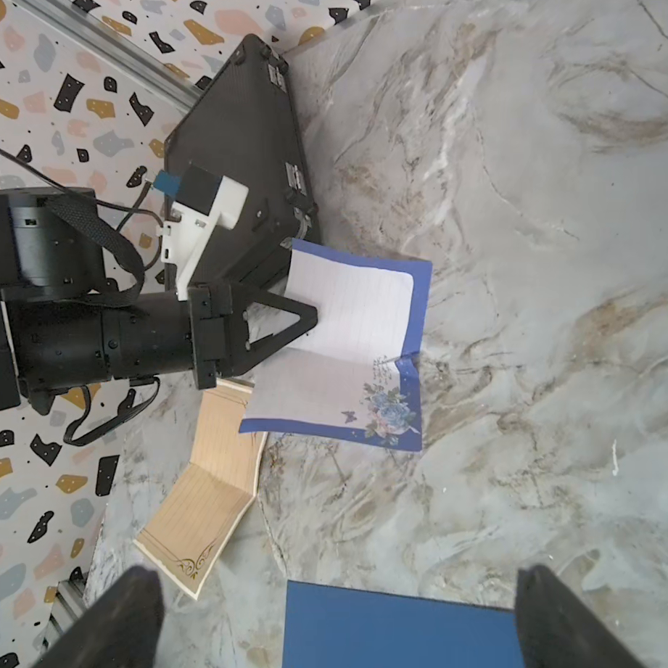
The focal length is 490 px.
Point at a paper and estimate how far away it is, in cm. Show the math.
Position in the image: (338, 386)
Edge pixels: (330, 437), (350, 255)
Span in pixels = √((350 - 330)² + (437 - 255)²) = 183 px
Actual span ≈ 13.3 cm
Distance from the camera = focal length × actual span / span in pixels = 490 × 13.3 / 183 = 35.6 cm
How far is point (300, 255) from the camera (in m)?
0.38
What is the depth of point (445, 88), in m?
0.43
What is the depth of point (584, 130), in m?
0.33
